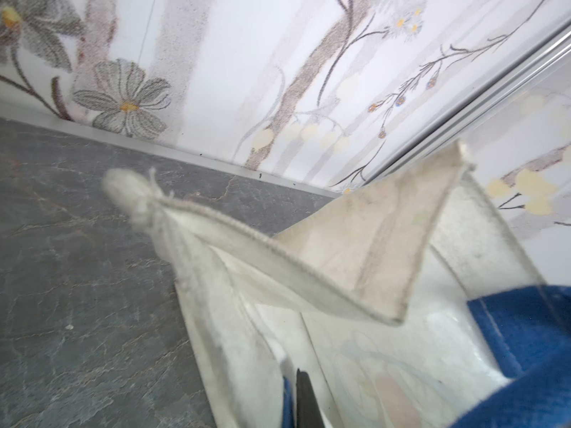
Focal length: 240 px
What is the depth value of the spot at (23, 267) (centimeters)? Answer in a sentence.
Measured from the camera, the spot at (23, 267) is 17.9 cm away.

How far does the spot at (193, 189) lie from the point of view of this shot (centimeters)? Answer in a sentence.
The spot at (193, 189) appears at a camera distance of 30.4 cm.

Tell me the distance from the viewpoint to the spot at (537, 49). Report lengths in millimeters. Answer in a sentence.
The spot at (537, 49) lies at roughly 445 mm from the camera.

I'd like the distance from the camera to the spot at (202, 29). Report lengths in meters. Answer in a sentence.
The spot at (202, 29) is at a depth of 0.269 m.

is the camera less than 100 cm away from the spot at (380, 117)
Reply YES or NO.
YES.

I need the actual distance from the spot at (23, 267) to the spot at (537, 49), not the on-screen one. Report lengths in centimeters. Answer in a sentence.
The direct distance between the spot at (23, 267) and the spot at (537, 49) works out to 79.0 cm.

